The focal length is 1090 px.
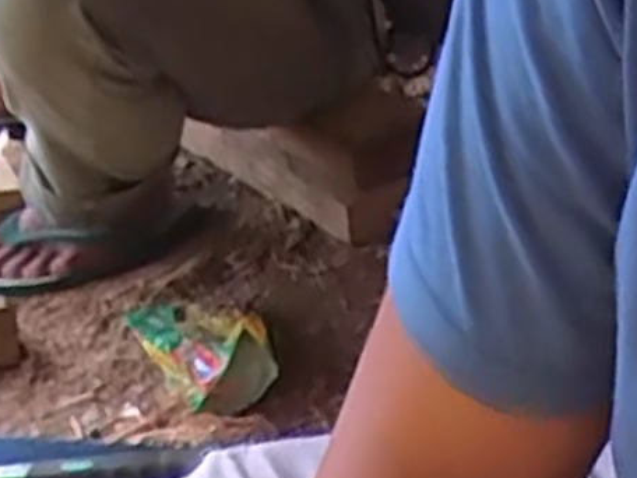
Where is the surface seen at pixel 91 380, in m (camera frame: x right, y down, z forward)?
(-0.199, 0.124, 0.964)

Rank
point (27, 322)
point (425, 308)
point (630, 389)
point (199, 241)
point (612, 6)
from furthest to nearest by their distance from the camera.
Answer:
point (199, 241), point (27, 322), point (425, 308), point (630, 389), point (612, 6)

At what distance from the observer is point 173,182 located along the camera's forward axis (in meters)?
1.28

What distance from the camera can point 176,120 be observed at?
95.0 centimetres

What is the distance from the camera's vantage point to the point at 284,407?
0.92 meters

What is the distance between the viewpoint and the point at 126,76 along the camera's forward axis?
2.671ft

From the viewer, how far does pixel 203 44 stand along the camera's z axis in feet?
2.95

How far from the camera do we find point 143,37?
0.81m

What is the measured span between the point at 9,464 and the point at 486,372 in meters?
0.56

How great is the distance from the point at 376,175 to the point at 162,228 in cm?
28.0

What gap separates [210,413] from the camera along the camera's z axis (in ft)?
2.94

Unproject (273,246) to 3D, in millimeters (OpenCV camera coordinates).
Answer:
(-47, 8, 1131)

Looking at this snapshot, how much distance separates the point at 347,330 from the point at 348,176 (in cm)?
16.7

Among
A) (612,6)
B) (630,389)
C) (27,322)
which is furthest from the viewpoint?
(27,322)

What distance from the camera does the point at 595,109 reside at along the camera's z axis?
0.30m

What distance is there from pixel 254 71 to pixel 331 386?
29.6cm

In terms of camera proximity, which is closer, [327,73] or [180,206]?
[327,73]

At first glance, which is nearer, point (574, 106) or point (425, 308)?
point (574, 106)

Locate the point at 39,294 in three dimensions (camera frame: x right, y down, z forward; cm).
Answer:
(-27.7, 5.5, 109.9)

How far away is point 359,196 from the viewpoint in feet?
3.67

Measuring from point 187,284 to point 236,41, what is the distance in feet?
0.84

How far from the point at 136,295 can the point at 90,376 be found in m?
0.13

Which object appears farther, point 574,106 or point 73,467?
point 73,467
